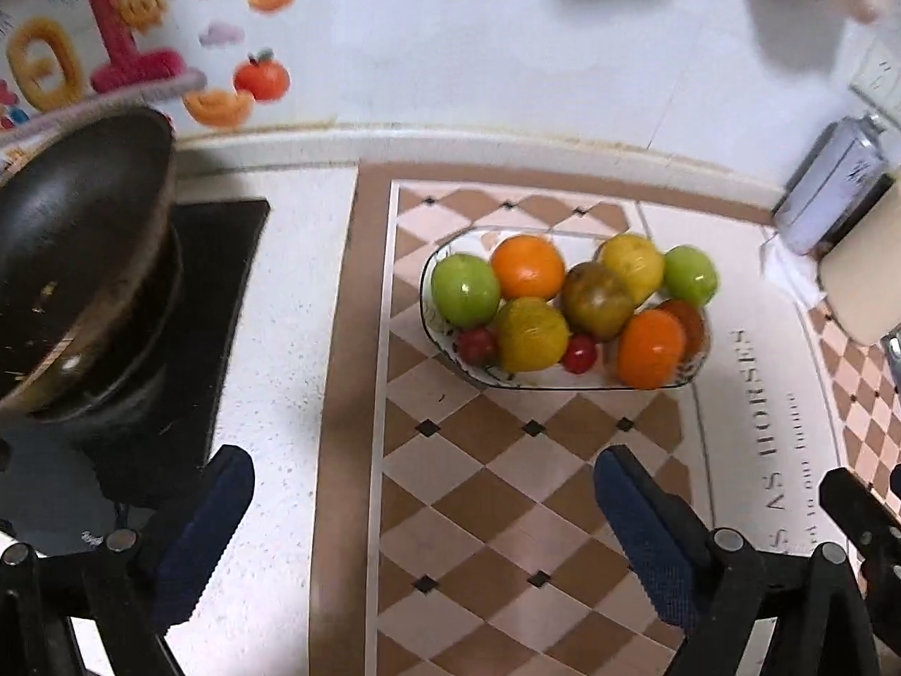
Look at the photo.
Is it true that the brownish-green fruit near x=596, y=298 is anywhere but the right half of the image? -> no
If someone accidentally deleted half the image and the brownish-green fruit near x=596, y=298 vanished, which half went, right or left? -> right
